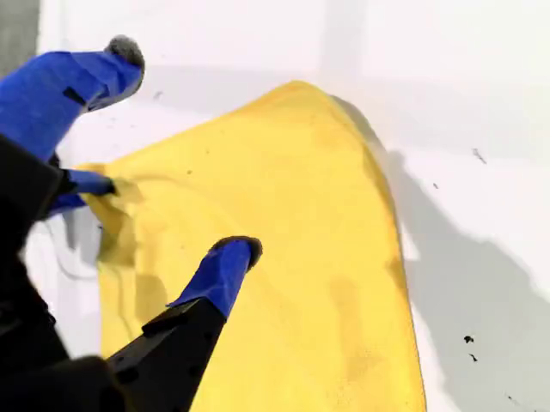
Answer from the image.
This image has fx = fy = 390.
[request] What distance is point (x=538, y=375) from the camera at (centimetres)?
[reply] 17.6
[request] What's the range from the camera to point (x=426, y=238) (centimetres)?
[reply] 20.6
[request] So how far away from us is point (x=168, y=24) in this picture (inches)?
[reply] 11.7
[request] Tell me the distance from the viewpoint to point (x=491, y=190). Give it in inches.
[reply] 7.2
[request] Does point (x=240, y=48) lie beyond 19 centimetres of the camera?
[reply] yes
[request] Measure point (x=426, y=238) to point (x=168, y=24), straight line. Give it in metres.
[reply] 0.243
